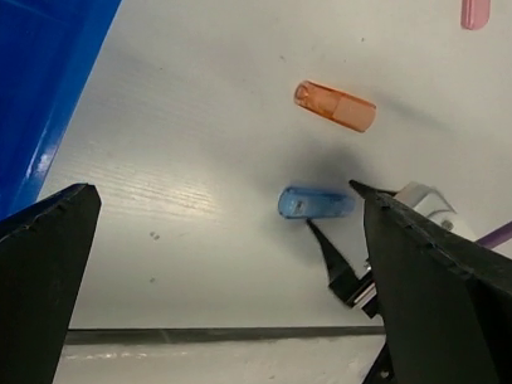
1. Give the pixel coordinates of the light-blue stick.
(313, 203)
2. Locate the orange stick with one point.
(336, 106)
